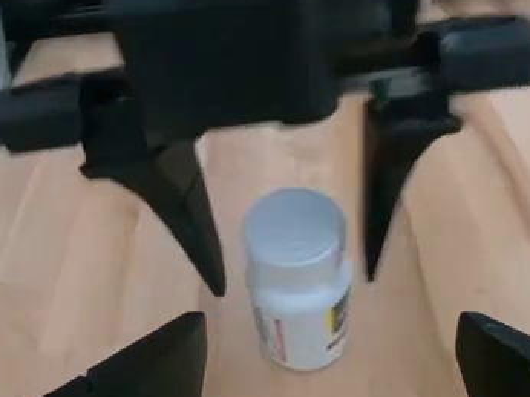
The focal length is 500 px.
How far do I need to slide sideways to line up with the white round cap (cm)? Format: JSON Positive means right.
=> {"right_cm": -1}
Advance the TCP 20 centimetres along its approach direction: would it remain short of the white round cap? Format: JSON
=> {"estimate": false}
